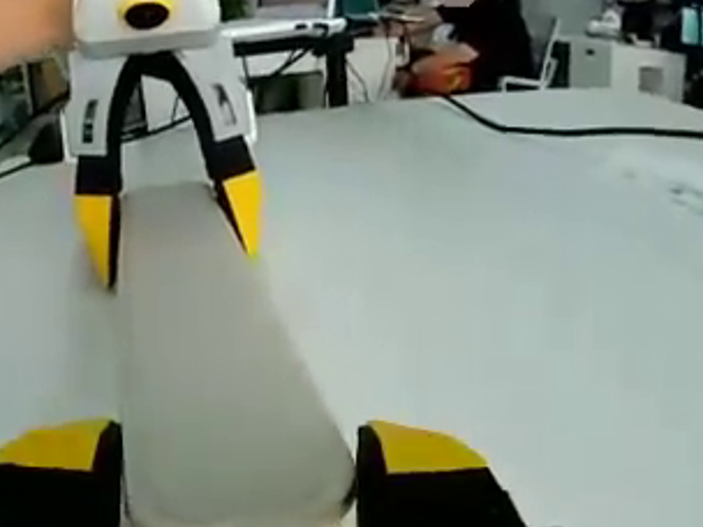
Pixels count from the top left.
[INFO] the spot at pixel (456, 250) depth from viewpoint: 28.3 cm.
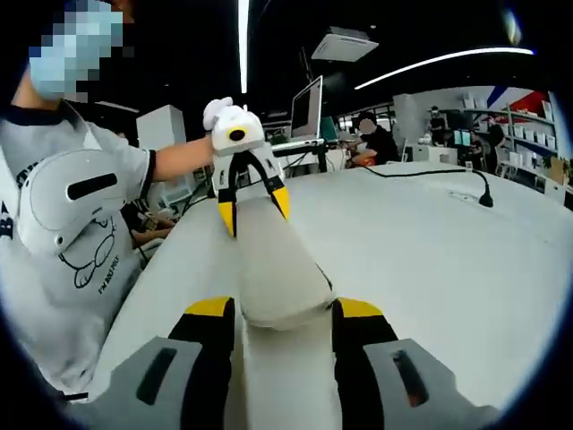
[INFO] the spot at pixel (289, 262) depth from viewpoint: 14.2 cm.
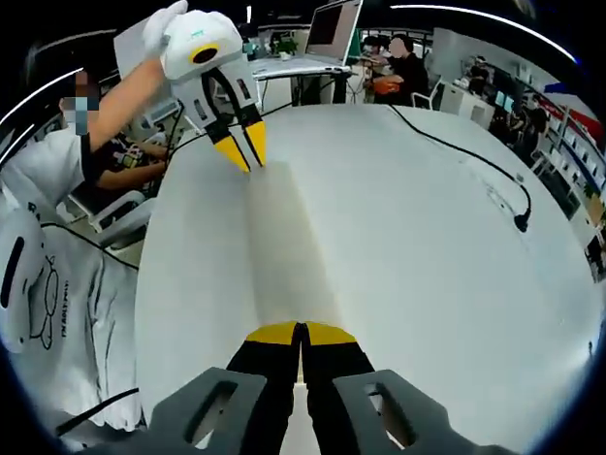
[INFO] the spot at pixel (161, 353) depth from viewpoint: 13.0 cm.
